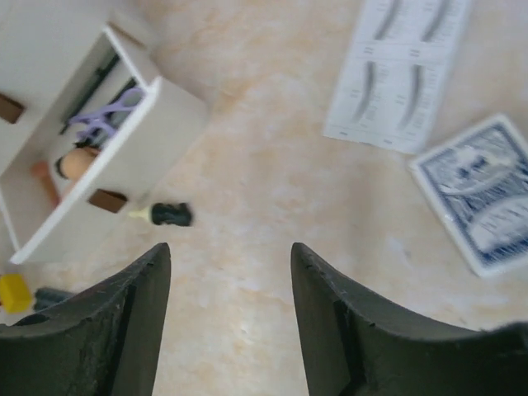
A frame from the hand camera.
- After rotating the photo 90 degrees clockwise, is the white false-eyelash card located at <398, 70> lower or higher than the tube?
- Lower
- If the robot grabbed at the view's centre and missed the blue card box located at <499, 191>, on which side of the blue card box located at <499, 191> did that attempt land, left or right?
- Left
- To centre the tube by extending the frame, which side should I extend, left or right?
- Left
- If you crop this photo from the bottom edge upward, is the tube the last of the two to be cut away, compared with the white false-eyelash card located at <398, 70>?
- No
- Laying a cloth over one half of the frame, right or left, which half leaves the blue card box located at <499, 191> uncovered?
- Left
